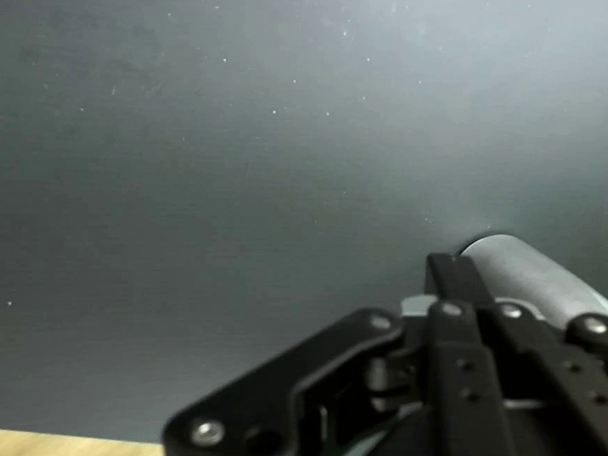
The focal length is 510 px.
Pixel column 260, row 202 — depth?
around 45.9 cm
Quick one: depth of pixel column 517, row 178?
around 46.8 cm
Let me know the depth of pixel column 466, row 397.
around 8.6 cm
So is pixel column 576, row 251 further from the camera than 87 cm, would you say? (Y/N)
N
